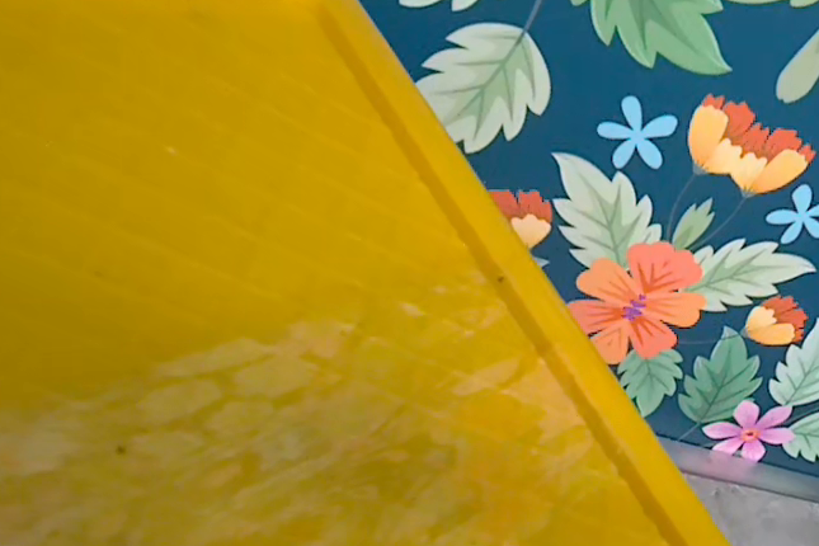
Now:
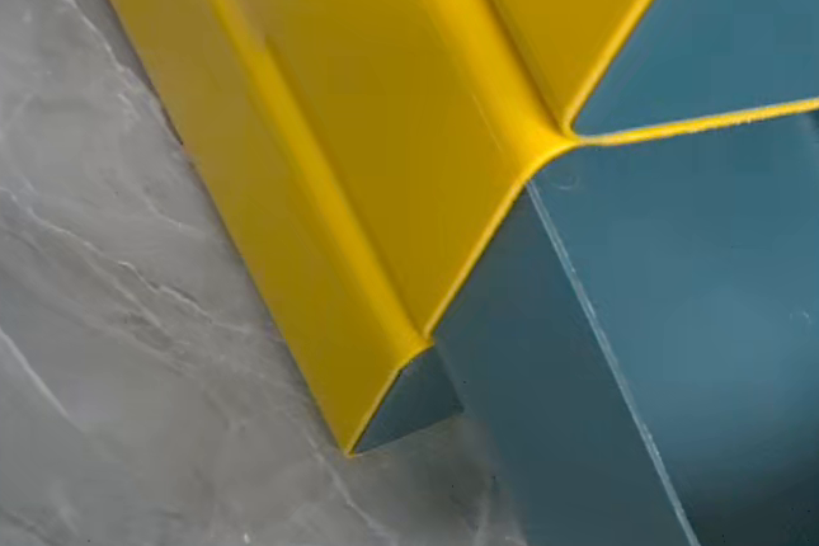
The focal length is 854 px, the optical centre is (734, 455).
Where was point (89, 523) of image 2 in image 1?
out of view
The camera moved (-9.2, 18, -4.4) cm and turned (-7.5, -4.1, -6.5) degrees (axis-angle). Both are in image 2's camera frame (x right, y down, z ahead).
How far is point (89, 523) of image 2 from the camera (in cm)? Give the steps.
Match in image 1: out of view, so can't triangulate
Depth by eye ~ 21.8 cm
